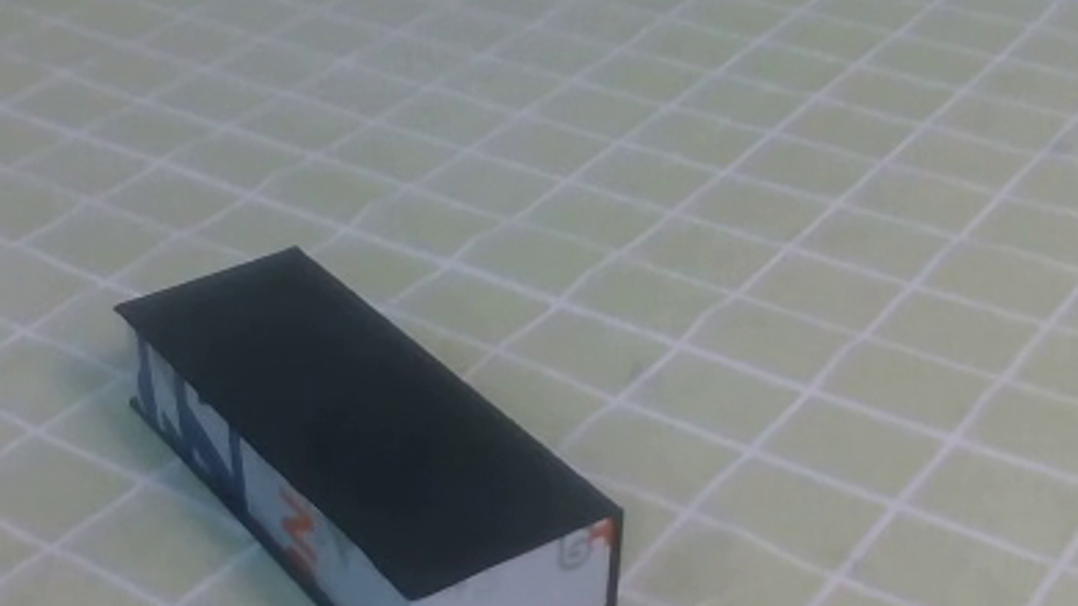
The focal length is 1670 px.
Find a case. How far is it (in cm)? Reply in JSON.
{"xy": [365, 458], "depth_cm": 44.8}
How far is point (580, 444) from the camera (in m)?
0.511
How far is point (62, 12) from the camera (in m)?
0.776
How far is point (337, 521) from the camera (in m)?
0.428
